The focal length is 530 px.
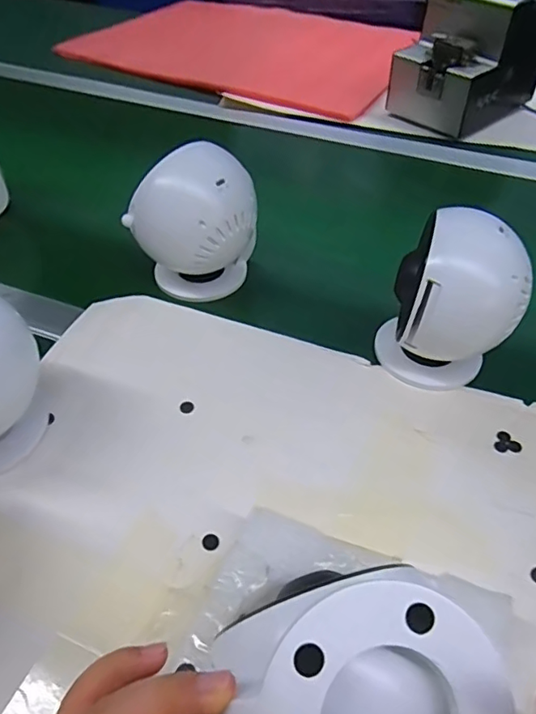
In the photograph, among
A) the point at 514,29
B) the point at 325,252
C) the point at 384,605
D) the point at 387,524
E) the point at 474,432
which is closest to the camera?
the point at 384,605

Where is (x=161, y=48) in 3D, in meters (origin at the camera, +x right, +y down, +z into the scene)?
(-0.201, -0.582, 1.025)

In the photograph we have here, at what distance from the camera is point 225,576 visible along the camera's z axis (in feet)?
0.905

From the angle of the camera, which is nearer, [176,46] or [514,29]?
[514,29]

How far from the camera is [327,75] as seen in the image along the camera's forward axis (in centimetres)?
110.2

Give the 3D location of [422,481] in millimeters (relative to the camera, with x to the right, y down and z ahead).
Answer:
(105, 84, 355)

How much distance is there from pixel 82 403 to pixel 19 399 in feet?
0.228

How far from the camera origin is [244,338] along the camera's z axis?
42.6 cm

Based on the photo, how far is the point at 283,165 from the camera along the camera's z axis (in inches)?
45.91

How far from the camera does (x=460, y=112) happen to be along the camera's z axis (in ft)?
2.267

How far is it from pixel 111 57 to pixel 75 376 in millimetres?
797

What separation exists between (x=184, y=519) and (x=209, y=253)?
21.4 centimetres

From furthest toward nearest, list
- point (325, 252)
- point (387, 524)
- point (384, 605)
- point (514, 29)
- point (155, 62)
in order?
point (325, 252) → point (155, 62) → point (514, 29) → point (387, 524) → point (384, 605)

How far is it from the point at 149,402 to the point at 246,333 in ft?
0.308

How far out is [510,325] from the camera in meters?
0.364

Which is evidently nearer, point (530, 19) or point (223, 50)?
point (530, 19)

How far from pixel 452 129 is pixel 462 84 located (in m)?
0.052

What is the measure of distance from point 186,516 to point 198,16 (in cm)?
103.1

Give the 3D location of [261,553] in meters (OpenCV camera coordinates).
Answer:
(-0.003, 0.106, 0.282)

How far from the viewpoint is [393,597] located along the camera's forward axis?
0.580 ft

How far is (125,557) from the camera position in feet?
1.046

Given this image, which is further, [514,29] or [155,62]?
[155,62]

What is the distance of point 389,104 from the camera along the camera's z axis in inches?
29.65
